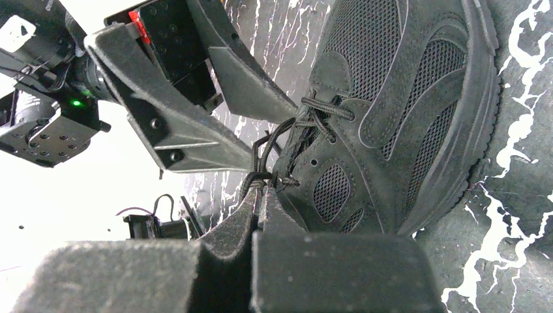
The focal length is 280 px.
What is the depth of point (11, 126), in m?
0.23
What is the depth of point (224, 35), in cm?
20.2
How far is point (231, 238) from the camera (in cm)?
8.0
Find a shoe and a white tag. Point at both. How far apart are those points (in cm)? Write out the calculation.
Shoe: at (392, 126), depth ≈ 13.9 cm
White tag: at (17, 29), depth ≈ 18.5 cm
Offset across the image ≈ 23.9 cm
Depth offset = 18.5 − 13.9 = 4.6 cm
Total distance = √(offset across the image² + depth offset²) = √(23.9² + 4.6²) = 24.3 cm
